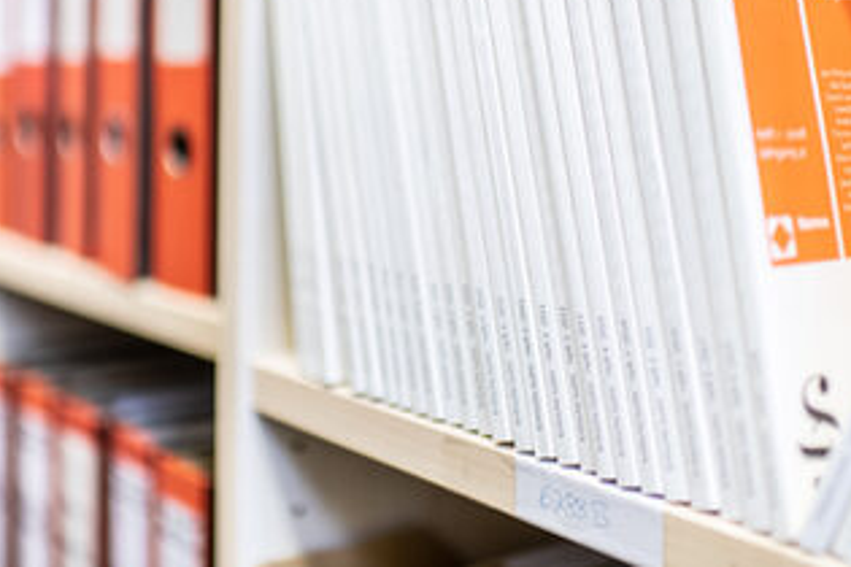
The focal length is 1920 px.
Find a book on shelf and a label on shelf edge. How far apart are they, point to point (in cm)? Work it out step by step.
Book on shelf: pixel (617, 125), depth ≈ 61.0 cm
Label on shelf edge: pixel (590, 511), depth ≈ 62.3 cm
Difference across the image ≈ 12.5 cm
Depth difference = 62.3 - 61.0 = 1.3 cm
Straight-line distance = sqrt(difference across the image^2 + depth difference^2) = sqrt(12.5^2 + 1.3^2) = 12.6 cm
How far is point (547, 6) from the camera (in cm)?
62.9
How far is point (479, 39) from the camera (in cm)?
65.5
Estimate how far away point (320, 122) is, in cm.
73.0
